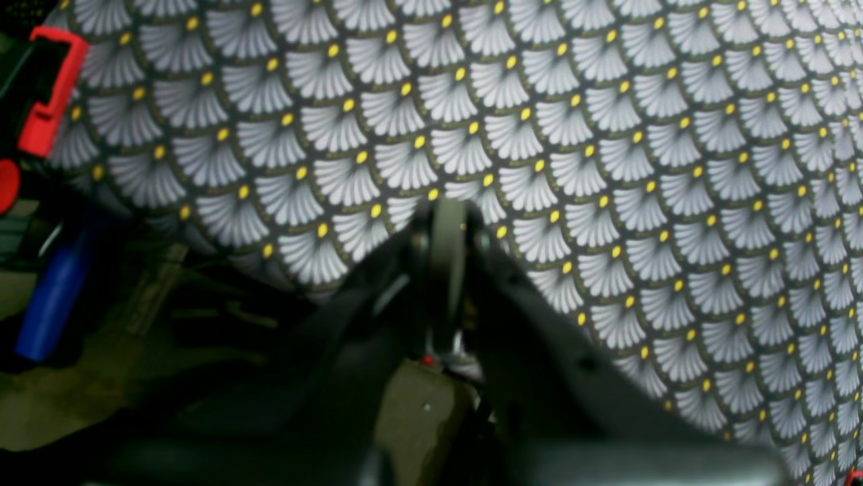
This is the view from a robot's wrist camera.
1. real length of the blue handle?
Options: 1.9 cm | 3.8 cm | 7.9 cm | 16.3 cm
7.9 cm
2. The red clamp is how far from the camera?
Options: 7.5 cm | 15.8 cm
15.8 cm
3. Taking depth into account, what's the distance between the red clamp at (64,86) and the blue handle at (50,304)?
Options: 5.1 cm | 2.5 cm | 21.6 cm | 10.5 cm
10.5 cm
4. What distance separates the blue handle from the camera?
Options: 4.3 cm | 8.7 cm | 17.8 cm
17.8 cm
